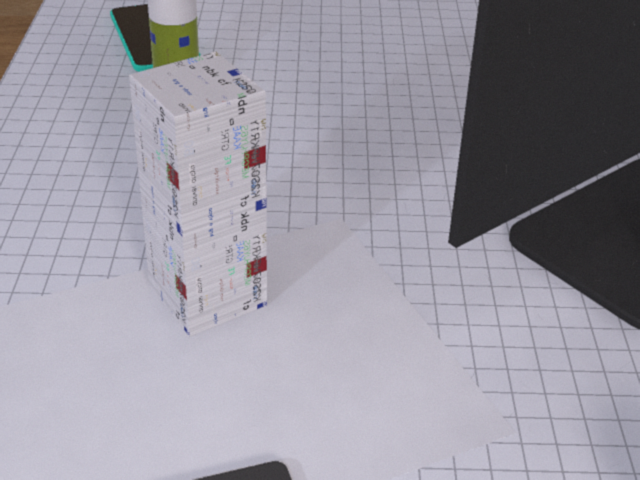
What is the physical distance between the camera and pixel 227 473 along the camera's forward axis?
2.241 ft

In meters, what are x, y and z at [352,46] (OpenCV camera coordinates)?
(0.038, -0.227, 1.204)

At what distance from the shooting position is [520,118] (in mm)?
678

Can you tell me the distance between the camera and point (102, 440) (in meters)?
0.71

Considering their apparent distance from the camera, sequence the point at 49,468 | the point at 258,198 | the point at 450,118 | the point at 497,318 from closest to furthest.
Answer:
the point at 49,468, the point at 258,198, the point at 497,318, the point at 450,118

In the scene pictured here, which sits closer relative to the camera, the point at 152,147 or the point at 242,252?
the point at 152,147

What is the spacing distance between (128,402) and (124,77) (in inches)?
19.41

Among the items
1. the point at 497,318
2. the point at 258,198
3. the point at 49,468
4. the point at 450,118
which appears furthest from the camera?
the point at 450,118

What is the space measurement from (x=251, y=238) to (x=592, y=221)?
328mm

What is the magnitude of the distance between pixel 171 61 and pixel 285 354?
0.41 meters

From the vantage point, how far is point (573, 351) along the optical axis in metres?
0.80

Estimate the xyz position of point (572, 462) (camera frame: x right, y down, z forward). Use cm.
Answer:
(17.4, 15.4, 71.0)

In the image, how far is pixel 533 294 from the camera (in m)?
0.85

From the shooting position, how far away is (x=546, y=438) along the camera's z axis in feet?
2.38

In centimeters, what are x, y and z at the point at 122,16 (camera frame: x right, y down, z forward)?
(-23.7, -26.8, 123.3)

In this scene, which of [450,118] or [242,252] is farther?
[450,118]

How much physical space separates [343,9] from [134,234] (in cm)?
51.2

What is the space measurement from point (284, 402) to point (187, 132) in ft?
0.68

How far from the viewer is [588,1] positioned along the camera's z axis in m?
0.66

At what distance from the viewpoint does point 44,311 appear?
819mm

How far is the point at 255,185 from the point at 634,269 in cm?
33.9

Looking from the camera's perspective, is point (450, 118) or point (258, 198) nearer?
point (258, 198)

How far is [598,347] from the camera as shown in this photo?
2.636 feet
